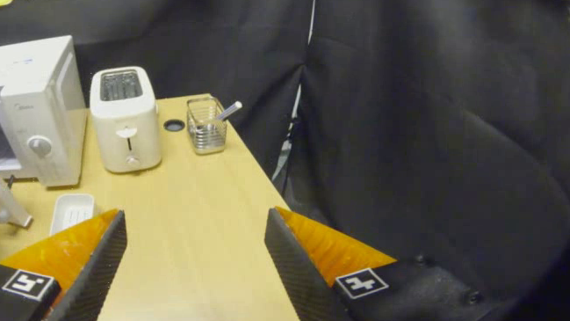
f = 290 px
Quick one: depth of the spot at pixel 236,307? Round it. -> It's roughly 36 cm from the lens.
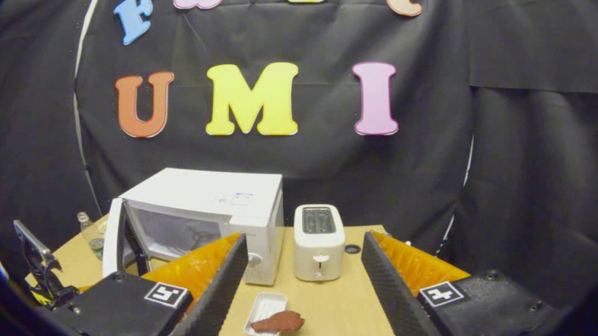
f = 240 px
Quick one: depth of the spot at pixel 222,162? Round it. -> It's roughly 90 cm from the lens.
